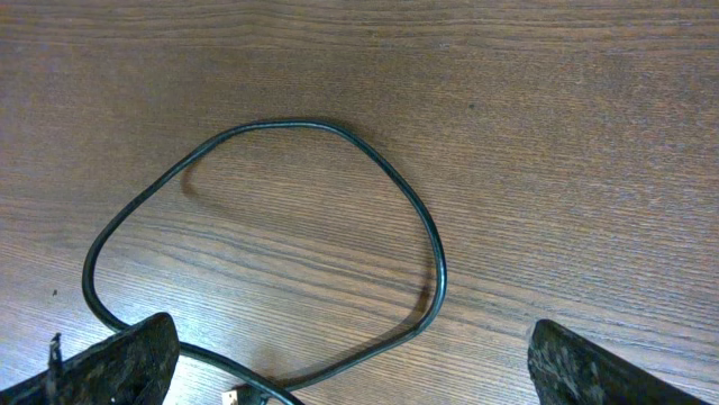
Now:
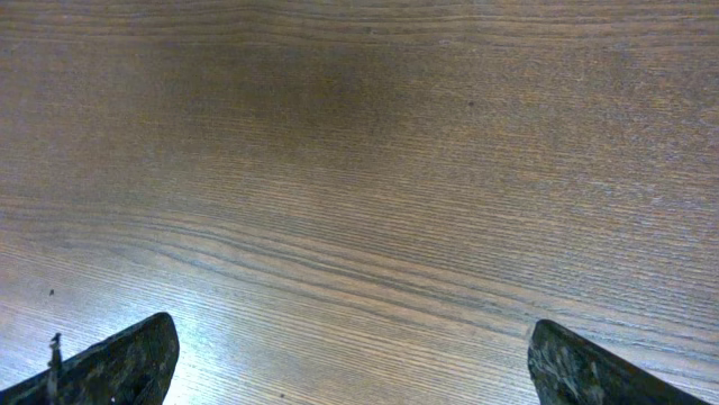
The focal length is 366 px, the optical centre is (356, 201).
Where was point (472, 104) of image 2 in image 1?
[472, 106]
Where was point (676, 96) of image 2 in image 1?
[674, 99]
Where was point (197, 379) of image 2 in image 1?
[199, 379]
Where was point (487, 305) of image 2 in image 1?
[487, 305]
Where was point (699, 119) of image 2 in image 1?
[696, 122]
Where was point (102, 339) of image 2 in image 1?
[103, 339]
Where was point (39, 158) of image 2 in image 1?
[43, 159]
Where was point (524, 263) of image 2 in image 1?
[523, 264]
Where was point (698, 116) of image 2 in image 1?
[695, 119]
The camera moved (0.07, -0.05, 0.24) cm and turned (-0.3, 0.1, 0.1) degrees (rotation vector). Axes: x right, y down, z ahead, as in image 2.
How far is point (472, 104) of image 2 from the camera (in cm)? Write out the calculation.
Match in image 1: (472, 106)
Lens distortion: small
Corrected for the turn = (472, 106) rotated by (0.3, -0.1, -0.1) degrees = (471, 104)
Disparity in x = 471 - 472 = -1 px, too small to triangulate
Depth ~ 22.1 cm
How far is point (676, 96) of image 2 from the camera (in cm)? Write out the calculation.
Match in image 1: (674, 99)
Lens distortion: small
Corrected for the turn = (674, 99) rotated by (0.3, -0.1, -0.1) degrees = (673, 97)
Disparity in x = 673 - 676 = -3 px, too small to triangulate
Depth ~ 19.3 cm
